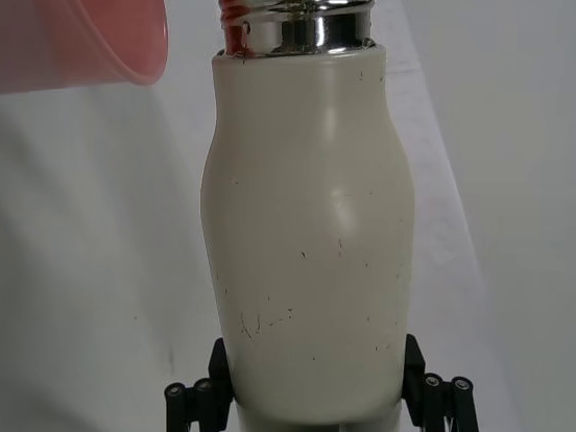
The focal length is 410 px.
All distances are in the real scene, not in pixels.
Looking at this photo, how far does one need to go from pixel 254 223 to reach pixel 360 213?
0.028m

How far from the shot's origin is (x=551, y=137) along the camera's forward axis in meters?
0.564

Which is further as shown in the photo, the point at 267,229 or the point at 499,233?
the point at 499,233

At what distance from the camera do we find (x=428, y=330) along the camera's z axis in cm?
48.2

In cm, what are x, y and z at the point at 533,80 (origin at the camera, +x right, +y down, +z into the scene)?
(35.8, -19.7, 58.3)

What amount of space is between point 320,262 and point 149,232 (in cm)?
21.5

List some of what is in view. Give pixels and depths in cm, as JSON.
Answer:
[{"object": "thermos", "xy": [313, 261], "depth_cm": 10.9}, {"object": "cup lid", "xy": [67, 22], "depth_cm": 9.0}]

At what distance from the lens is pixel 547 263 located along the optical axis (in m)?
0.531

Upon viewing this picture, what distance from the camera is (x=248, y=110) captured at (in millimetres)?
100

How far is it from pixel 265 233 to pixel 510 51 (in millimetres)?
645

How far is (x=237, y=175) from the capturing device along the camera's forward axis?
107 millimetres

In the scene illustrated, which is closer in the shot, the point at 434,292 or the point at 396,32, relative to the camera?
the point at 434,292

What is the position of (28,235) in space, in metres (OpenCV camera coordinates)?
(-0.112, 0.008, 0.179)

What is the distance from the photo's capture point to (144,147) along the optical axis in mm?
308

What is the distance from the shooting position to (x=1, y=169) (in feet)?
0.558

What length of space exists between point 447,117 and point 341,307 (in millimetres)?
548

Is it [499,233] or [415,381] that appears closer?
[415,381]

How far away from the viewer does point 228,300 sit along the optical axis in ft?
0.416
